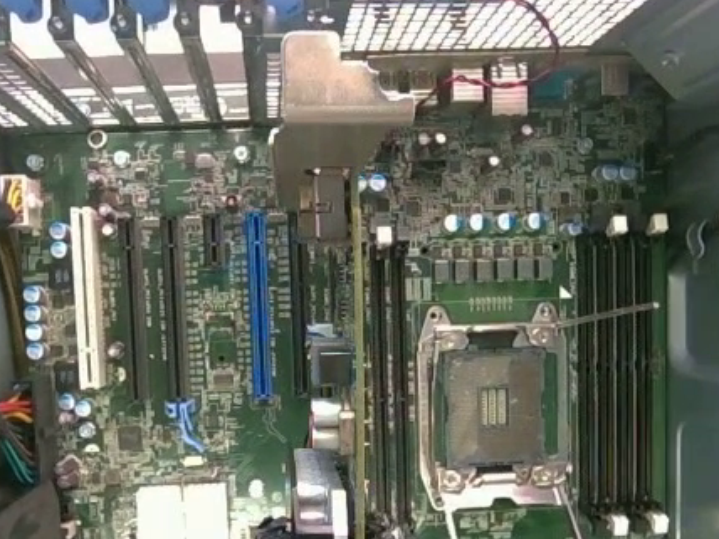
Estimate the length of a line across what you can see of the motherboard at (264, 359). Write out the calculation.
True size ≈ 31.1 cm
Edge pixels: (36, 362), (659, 355)
Size in pixels = √((659 − 36)² + (362 − 355)²) = 623 px
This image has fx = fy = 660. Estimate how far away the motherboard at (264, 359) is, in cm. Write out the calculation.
Distance from the camera = focal length × true size ÷ size in pixels = 660 × 31.1 ÷ 623 = 32.9 cm
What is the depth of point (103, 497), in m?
0.329
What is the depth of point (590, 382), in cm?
33.2
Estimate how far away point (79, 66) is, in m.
0.236
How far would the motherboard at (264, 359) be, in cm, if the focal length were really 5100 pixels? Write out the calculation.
Distance from the camera = focal length × true size ÷ size in pixels = 5100 × 31.1 ÷ 623 = 254.6 cm
